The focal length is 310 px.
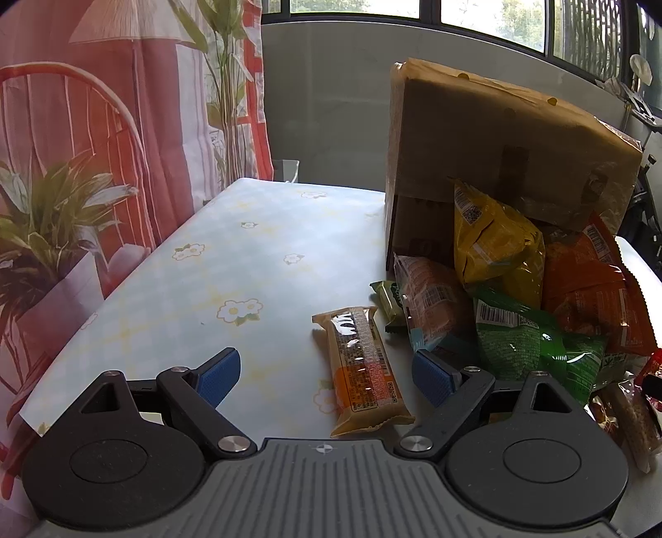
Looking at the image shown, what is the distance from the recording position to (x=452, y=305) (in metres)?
0.22

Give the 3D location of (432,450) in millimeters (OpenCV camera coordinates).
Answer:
(24, 38, 58)

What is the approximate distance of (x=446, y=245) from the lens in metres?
0.31

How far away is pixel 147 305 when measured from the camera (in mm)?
302

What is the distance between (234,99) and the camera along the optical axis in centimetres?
58.7

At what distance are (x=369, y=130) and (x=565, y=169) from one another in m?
1.31

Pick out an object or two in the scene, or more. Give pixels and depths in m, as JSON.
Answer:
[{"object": "printed red curtain", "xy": [83, 145], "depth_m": 0.257}, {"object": "bench", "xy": [207, 269], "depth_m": 0.355}]

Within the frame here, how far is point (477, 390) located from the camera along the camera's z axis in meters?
0.08

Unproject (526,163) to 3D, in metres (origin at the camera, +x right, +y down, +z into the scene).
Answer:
(0.191, -0.110, 0.233)

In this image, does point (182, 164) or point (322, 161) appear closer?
point (182, 164)

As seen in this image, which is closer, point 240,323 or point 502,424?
point 502,424

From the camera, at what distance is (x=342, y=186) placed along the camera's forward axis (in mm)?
1575

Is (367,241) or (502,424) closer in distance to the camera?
(502,424)

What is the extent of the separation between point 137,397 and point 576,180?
0.38 metres

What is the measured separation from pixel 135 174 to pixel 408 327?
0.41 metres

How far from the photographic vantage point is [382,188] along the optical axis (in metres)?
1.56

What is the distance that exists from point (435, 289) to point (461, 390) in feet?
0.53

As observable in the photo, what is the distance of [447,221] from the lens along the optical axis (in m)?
0.29
